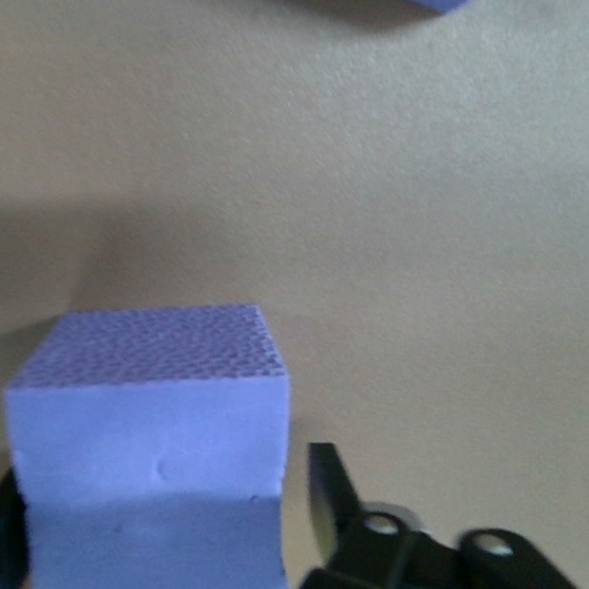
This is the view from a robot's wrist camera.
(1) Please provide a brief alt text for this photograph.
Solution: Purple block beside black gripper parts
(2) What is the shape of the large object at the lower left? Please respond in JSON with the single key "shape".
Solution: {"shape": "cuboid"}
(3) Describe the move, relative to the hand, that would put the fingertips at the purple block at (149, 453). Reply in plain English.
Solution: In gripper coordinates, the offset from the fingertips to the purple block at (149, 453) is 0.1 inches to the left, 1.0 inches up and 1.8 inches back.
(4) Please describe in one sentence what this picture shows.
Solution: A bluish-purple block with a textured top rests on a plain beige-grey surface between black gripper parts, while a small portion of another similarly coloured object is visible at the top edge.
